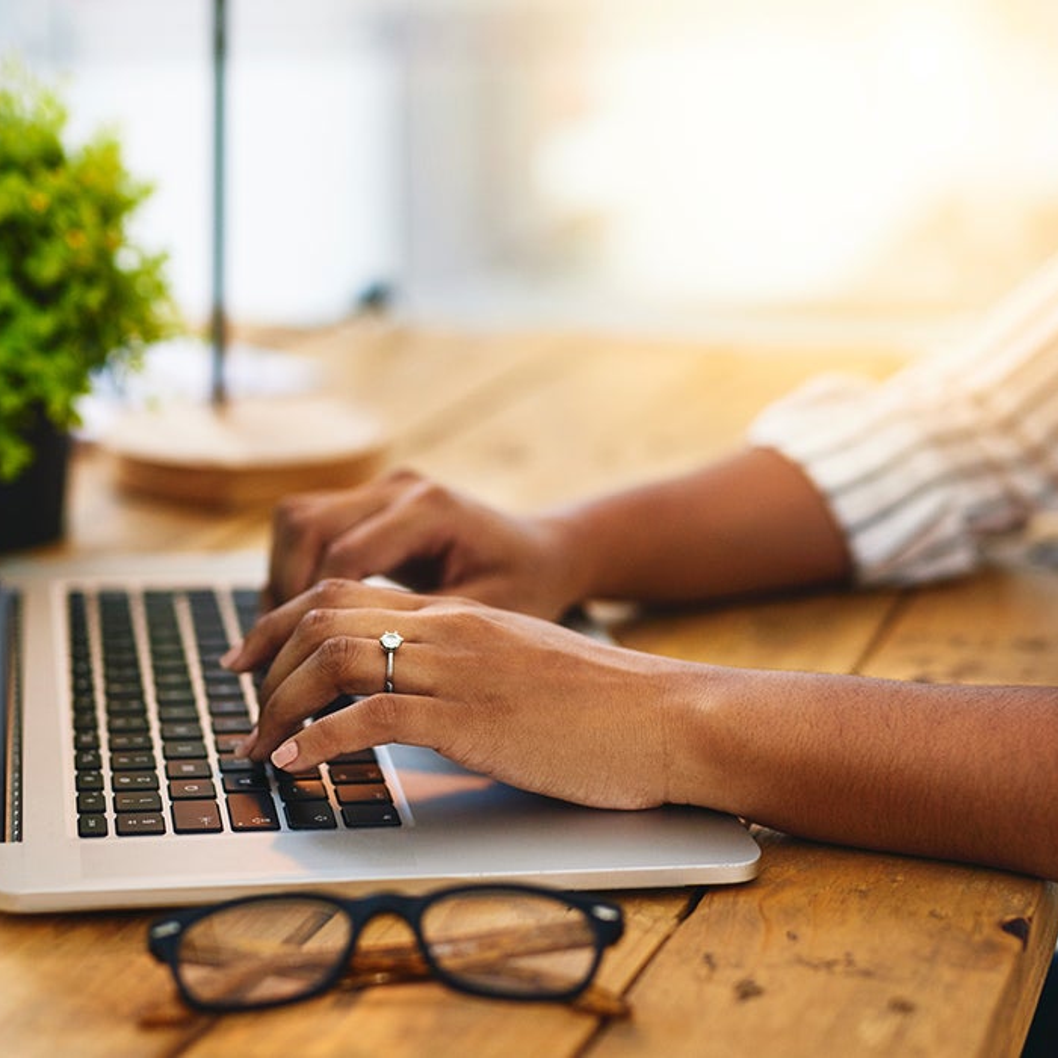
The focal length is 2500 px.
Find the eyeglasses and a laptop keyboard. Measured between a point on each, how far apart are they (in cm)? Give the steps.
Eyeglasses: at (442, 933), depth ≈ 72.5 cm
Laptop keyboard: at (189, 727), depth ≈ 84.8 cm
Difference in the image plane ≈ 10.1 cm
Depth difference = 84.8 - 72.5 = 12.3 cm
Straight-line distance = √(difference in the image plane² + depth difference²) = √(10.1² + 12.3²) = 15.9 cm
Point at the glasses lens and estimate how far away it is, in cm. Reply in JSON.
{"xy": [511, 942], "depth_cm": 72.2}
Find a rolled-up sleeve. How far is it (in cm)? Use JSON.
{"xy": [1020, 377], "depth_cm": 111.6}
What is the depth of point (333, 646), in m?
0.80
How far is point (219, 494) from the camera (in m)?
1.18
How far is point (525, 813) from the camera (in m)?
0.79
